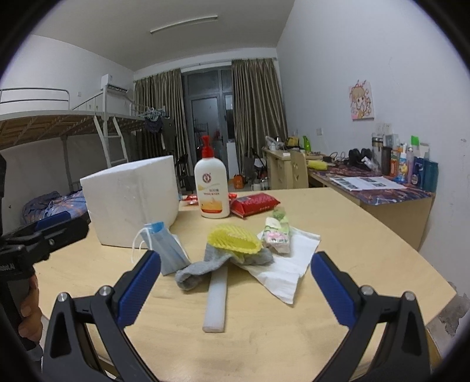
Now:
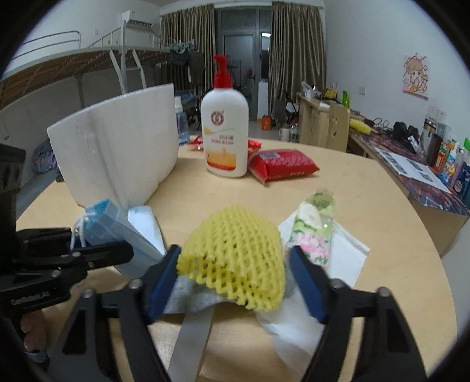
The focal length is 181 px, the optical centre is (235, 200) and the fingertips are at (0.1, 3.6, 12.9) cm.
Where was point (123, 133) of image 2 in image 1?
[151, 187]
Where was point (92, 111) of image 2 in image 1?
[135, 169]
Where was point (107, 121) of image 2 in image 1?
[143, 178]
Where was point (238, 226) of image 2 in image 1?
[233, 226]
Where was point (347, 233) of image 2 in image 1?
[302, 231]
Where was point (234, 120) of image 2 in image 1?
[218, 177]
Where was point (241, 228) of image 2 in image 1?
[235, 226]
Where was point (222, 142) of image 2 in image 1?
[211, 194]
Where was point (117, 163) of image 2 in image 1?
[149, 207]
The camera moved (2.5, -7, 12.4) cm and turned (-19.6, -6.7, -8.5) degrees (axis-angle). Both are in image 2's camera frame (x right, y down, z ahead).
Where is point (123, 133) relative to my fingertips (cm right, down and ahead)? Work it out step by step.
In image 1: (151, 187)
Lens distortion: too large to triangulate
Depth by eye: about 17.5 cm
Right of the camera: about -13.4 cm
Down from the camera: about -8.0 cm
Offset = (right, down, depth) - fingertips = (-13.4, -8.0, 17.5) - (0.1, 3.6, 12.9) = (-13.5, -11.6, 4.6) cm
Between the fingers? no
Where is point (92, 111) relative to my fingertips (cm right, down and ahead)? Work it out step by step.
In image 1: (135, 169)
Lens distortion: too large to triangulate
Depth by eye: about 12.2 cm
Right of the camera: about -14.5 cm
Down from the camera: about -9.0 cm
Offset = (right, down, depth) - fingertips = (-14.5, -9.0, 12.2) - (0.1, 3.6, 12.9) = (-14.6, -12.6, -0.7) cm
Between the fingers? no
